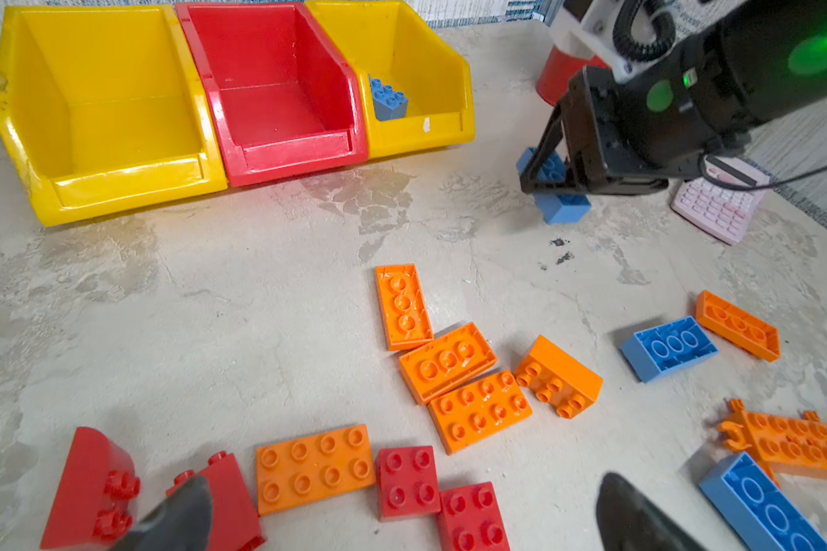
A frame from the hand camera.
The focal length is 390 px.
- Suppose a calibration error shifted a marker from the orange brick located at (407,325) to the pink calculator. In which direction is the shift, left or right?
- right
- In a horizontally mirrored copy of this shot, the orange brick located at (407,325) sits on which side of the pink calculator, left or right?
- right
- Switching sharp focus from the orange brick located at (407,325) to the pink calculator, should the focus distance move farther or nearer?
- farther
- In 'the orange brick located at (407,325) is ___ the camera than the pink calculator', which phrase, farther from or closer to, would make the sentence right?
- closer to
